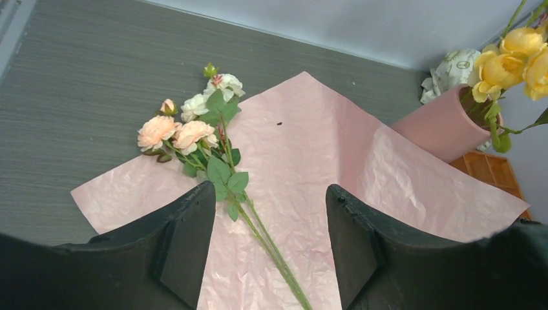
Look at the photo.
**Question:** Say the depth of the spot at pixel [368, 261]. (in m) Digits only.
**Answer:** 0.083

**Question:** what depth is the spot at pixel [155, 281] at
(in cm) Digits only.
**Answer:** 7.5

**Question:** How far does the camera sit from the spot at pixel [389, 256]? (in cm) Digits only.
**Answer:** 6.7

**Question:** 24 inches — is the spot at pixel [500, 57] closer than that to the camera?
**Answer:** Yes

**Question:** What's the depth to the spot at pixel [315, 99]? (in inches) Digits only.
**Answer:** 26.0

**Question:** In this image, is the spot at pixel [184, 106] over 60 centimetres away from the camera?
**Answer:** No

